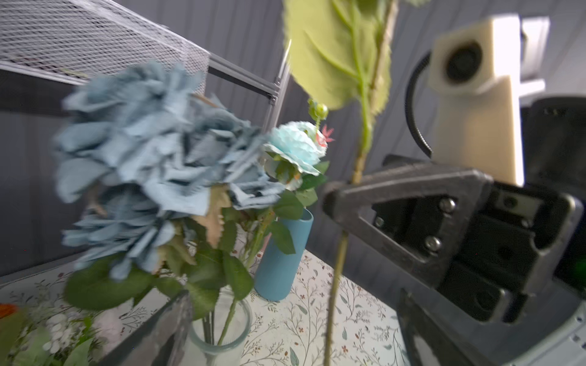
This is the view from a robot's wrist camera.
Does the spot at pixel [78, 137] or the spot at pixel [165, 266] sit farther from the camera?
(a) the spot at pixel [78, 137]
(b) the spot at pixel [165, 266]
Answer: (b) the spot at pixel [165, 266]
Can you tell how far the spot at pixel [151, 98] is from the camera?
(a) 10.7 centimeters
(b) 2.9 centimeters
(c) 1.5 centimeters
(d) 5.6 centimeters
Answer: (a) 10.7 centimeters
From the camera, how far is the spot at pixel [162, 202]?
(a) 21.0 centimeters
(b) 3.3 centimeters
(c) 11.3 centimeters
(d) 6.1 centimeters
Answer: (c) 11.3 centimeters
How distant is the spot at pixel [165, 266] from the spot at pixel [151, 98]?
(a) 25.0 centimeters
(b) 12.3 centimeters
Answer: (b) 12.3 centimeters
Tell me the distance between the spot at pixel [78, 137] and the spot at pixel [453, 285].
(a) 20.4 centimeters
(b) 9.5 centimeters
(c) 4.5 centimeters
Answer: (a) 20.4 centimeters
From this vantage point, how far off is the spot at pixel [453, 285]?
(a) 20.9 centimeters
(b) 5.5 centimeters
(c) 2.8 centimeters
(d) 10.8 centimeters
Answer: (d) 10.8 centimeters
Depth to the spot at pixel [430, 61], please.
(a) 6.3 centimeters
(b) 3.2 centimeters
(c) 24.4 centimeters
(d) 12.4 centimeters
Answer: (d) 12.4 centimeters
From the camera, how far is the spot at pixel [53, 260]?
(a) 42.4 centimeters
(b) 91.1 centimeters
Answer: (a) 42.4 centimeters
